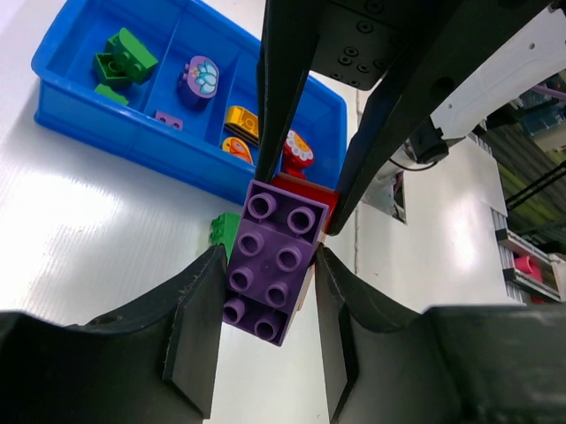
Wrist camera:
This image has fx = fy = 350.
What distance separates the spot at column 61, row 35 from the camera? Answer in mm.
It's 295 millimeters away.
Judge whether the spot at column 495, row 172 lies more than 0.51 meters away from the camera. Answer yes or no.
yes
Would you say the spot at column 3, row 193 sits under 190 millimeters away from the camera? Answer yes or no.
no
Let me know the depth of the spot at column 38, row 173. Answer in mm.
Approximately 324 millimeters.
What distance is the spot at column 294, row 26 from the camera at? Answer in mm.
It's roughly 117 millimeters from the lens.
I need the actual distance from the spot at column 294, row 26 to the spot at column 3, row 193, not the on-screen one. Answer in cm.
31.6 centimeters
